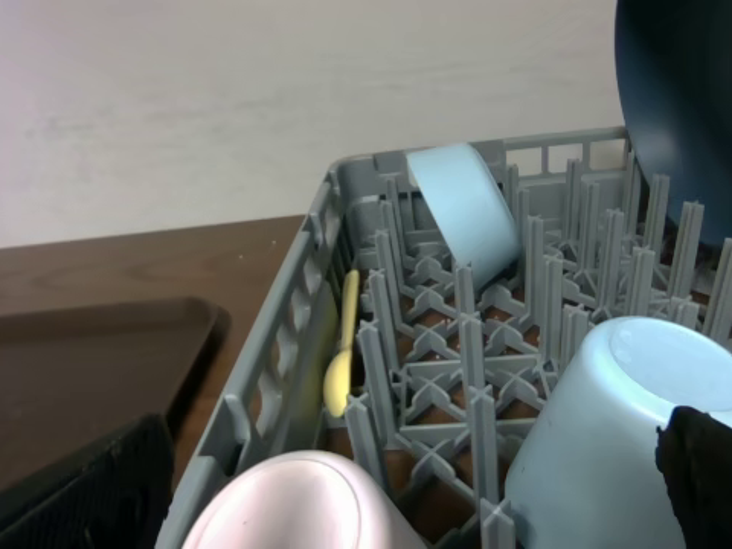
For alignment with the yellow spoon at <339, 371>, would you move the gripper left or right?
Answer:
left
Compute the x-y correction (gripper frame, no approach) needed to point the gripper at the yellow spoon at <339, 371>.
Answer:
4.5 cm to the left, then 11.9 cm down
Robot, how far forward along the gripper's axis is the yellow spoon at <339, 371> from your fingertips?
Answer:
19.2 cm
